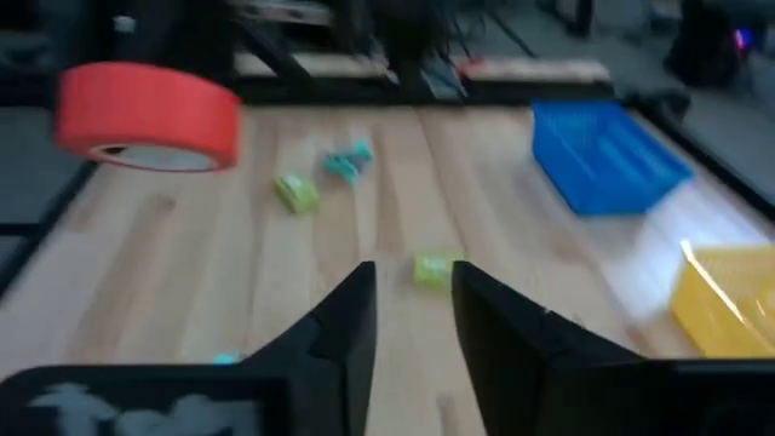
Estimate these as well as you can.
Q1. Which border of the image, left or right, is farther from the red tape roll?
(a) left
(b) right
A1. b

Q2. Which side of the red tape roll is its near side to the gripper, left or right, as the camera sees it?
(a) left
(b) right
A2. b

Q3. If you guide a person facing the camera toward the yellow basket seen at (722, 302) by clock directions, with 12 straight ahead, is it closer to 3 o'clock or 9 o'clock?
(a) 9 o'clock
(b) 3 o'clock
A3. a

